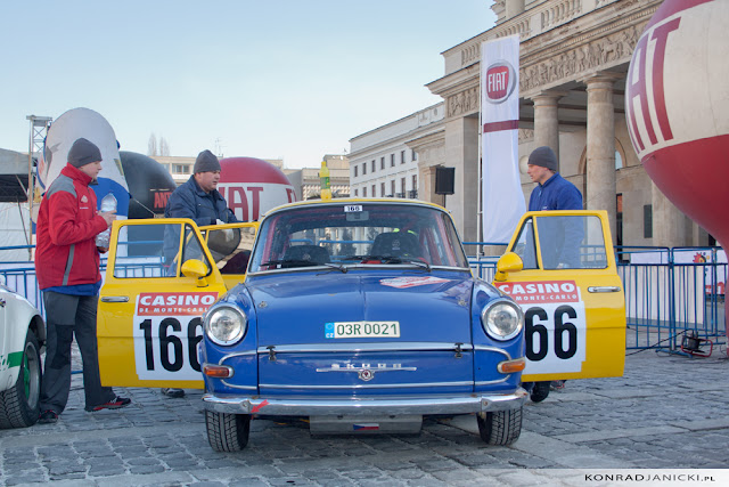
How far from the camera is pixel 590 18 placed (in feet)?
73.5

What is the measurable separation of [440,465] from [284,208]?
2.33 metres

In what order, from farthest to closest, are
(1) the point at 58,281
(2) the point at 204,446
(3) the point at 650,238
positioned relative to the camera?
(3) the point at 650,238 → (1) the point at 58,281 → (2) the point at 204,446

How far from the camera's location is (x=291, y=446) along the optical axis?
5.14m

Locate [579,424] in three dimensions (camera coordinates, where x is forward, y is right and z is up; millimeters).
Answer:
(5695, 1597, -1347)

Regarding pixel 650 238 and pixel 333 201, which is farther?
pixel 650 238

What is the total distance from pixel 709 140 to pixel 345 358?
717 centimetres

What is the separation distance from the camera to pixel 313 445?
5160 mm

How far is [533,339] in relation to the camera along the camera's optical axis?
18.3 feet

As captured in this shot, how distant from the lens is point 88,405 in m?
6.63

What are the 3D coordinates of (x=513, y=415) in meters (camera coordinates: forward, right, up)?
(4.73, 0.92, -1.06)

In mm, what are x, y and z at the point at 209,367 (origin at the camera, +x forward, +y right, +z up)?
(4406, -895, -715)

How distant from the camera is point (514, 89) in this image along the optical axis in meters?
16.3

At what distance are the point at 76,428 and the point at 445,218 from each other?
3303 mm

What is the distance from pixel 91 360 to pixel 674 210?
62.7 feet

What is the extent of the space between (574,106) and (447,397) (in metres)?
27.1

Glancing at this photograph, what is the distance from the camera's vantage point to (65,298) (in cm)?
627

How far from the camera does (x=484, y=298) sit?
457cm

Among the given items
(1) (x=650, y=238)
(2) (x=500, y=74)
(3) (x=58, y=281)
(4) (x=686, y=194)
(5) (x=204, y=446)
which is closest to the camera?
(5) (x=204, y=446)

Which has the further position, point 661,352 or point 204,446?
point 661,352

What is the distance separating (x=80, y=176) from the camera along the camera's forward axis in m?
6.49

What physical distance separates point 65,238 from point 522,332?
3.77 meters

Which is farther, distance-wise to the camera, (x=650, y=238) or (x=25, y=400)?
(x=650, y=238)
